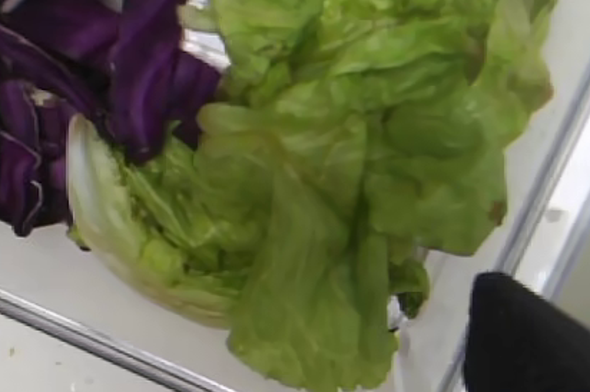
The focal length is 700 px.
Q1. how far do my fingers have to go to hit the lettuce @ column 369, row 169, each way
(A) 0.03 m to the left; 0.00 m up; 0.05 m forward
(B) 0.03 m to the right; 0.00 m up; 0.05 m forward
A1. B

